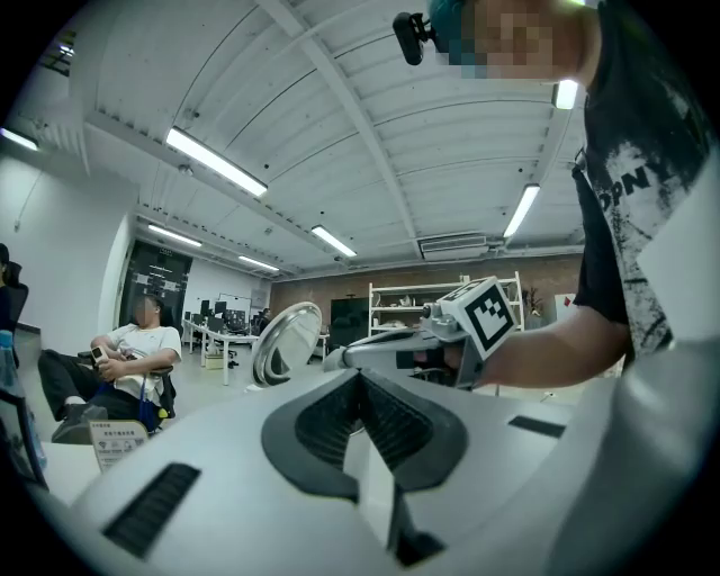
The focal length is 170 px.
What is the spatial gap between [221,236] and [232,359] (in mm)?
2941

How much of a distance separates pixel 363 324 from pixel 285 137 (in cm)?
370.3

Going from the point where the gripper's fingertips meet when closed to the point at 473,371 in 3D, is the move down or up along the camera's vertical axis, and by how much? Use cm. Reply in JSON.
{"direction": "down", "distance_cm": 3.5}

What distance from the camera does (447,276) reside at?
3.769 meters

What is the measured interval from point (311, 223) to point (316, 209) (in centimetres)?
44.8

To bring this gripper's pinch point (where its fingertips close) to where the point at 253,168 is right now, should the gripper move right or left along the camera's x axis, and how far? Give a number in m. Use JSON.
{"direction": "left", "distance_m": 1.355}

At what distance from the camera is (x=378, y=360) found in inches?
6.74

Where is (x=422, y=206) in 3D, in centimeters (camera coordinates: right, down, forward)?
(101.1, -130.4, 248.1)

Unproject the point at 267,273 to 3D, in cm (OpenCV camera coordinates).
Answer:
(-273.4, -40.8, 468.6)

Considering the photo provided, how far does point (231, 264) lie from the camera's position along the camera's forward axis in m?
4.140

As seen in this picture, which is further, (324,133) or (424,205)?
(424,205)

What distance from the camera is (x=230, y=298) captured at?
4.138 m

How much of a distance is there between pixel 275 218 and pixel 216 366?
9.814 feet

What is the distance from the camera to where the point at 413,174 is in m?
1.888

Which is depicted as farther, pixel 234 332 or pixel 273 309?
pixel 273 309

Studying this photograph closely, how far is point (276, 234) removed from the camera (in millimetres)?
3360

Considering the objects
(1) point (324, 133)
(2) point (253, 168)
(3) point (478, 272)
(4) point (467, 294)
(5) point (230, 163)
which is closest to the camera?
(4) point (467, 294)

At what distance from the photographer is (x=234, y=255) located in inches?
156.50

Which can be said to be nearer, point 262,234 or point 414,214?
point 414,214

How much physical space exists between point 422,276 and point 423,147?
2954 mm

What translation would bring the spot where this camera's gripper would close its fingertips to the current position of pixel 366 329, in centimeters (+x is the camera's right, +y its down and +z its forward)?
(15.5, 92.3, 381.2)

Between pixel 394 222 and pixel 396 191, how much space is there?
40.31 inches

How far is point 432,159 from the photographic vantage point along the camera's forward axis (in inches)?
63.57

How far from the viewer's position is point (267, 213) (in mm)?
2524

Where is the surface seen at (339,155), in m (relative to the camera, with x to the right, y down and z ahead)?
(-0.231, -1.523, 1.666)

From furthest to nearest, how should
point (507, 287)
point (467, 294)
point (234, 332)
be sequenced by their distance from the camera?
point (507, 287) > point (234, 332) > point (467, 294)

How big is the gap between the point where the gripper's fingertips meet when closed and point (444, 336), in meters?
0.100
